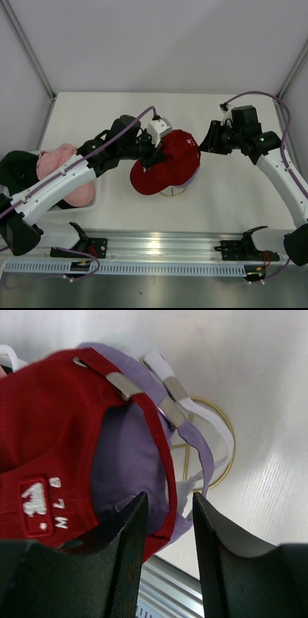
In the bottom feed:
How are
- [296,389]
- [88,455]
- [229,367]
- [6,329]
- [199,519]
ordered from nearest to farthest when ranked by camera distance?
[199,519] → [88,455] → [296,389] → [229,367] → [6,329]

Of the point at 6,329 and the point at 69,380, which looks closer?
the point at 69,380

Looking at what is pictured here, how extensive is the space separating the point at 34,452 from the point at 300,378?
28.9 cm

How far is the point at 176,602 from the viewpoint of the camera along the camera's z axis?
0.436m

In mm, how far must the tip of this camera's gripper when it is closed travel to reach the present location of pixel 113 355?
99

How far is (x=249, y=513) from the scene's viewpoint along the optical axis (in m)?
0.340

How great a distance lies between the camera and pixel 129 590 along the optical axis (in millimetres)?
86

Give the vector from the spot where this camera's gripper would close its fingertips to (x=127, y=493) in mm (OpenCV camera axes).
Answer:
(-26, 1, 11)

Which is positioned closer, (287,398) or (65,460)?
(65,460)

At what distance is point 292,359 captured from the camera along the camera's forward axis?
28.2 cm

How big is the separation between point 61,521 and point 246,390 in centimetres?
27.4

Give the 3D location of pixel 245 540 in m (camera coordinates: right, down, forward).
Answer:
(0.029, 0.024, 0.076)

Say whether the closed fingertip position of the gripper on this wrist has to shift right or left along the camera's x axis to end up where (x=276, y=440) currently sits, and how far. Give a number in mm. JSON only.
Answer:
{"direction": "right", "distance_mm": 144}

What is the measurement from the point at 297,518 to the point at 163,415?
0.243 meters

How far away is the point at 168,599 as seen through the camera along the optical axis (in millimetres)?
445

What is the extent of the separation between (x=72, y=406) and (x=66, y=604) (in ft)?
0.397

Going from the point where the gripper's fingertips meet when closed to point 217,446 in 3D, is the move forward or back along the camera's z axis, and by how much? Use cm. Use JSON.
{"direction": "forward", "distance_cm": 20.2}

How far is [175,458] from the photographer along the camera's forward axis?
395 mm

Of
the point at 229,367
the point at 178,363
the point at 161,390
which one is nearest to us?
the point at 161,390

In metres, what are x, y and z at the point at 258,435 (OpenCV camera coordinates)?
(0.136, -0.037, 0.317)

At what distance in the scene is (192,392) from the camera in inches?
14.22

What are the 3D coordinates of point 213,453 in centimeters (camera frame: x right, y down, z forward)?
(8.6, -1.5, 35.5)

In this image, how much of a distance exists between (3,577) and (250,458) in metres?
0.331

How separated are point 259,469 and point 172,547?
201 mm

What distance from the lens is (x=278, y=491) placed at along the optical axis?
313mm

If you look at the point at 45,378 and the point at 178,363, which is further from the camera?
the point at 178,363

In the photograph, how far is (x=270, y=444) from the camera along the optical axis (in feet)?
1.017
